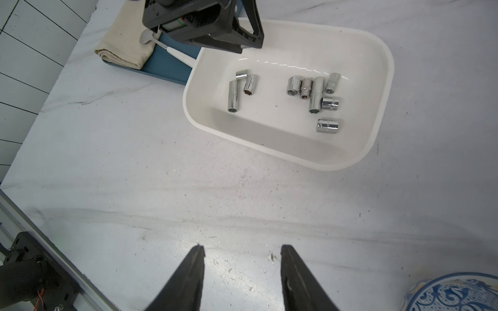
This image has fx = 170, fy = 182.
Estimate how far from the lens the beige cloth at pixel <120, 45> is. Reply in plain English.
From where the picture was taken, the beige cloth at pixel <120, 45> is about 37.4 centimeters away.
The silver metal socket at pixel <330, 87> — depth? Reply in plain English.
The silver metal socket at pixel <330, 87> appears at a camera distance of 25.9 centimeters.
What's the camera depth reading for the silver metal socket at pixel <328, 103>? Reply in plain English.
Looking through the camera, the silver metal socket at pixel <328, 103> is about 25.4 centimeters away.
